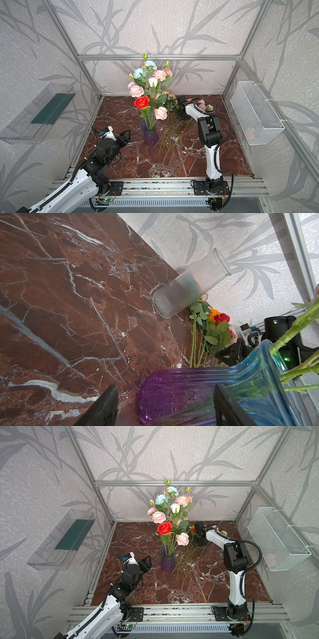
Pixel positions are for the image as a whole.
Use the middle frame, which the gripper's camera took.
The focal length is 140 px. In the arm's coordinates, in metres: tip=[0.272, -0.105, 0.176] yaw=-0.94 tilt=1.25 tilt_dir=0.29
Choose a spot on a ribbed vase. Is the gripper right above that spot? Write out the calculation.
Ribbed vase: pixel (192, 398)
Where the gripper would land: (74, 411)
Error right in the picture ≈ 0.107 m
Error up in the picture ≈ 0.011 m
Picture right, in the arm's axes = (cos(yaw), sin(yaw)) = (cos(-0.94), sin(-0.94)) = (0.590, -0.808)
Picture up, in the arm's axes = (-sin(yaw), cos(yaw)) = (0.808, 0.590)
Move = error right × picture right + error up × picture up = 0.107 × (0.590, -0.808) + 0.011 × (0.808, 0.590) = (0.072, -0.080) m
Goal = tip + move = (0.272, -0.105) + (0.072, -0.080) = (0.344, -0.185) m
Distance to move = √(0.072² + (-0.080)²) = 0.108 m
Lined up (within 0.02 m)? 0.108 ≥ 0.02, so no
